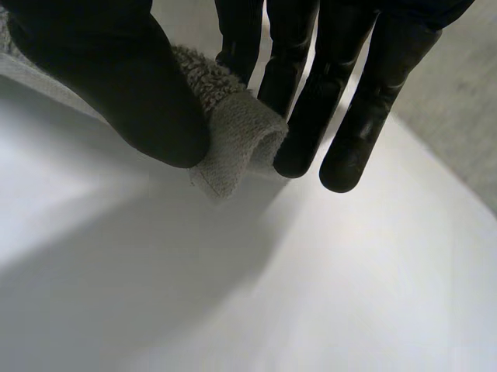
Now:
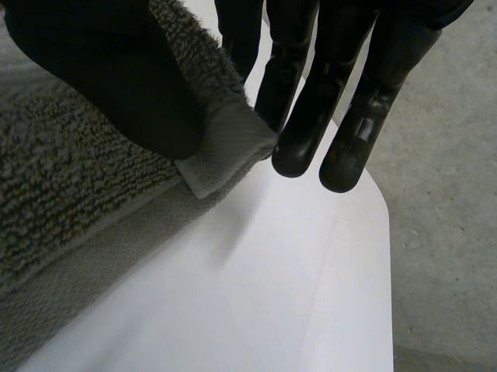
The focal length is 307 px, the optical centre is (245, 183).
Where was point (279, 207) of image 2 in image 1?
[414, 236]
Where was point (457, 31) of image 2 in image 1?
out of view
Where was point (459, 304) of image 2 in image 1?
out of view
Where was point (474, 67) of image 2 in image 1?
out of view
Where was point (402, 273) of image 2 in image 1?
out of view
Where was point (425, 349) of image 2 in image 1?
out of view
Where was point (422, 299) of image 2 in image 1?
out of view
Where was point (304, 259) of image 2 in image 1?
[447, 280]
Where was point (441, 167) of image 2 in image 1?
out of view
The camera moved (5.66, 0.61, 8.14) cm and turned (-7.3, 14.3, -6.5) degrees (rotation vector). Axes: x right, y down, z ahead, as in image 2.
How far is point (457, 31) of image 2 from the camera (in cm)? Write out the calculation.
Same point in image 1: out of view, so can't triangulate
Depth by eye ≈ 42.2 cm
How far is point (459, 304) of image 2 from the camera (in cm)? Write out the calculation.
Same point in image 1: out of view, so can't triangulate
Depth by eye ≈ 60.7 cm
